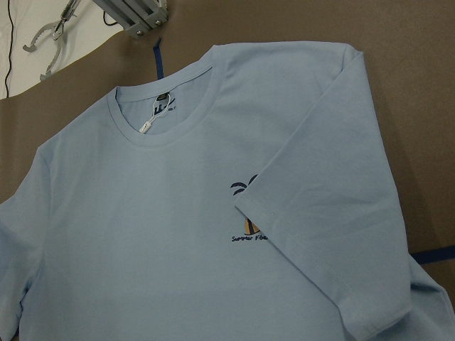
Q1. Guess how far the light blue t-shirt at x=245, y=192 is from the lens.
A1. 351 millimetres.

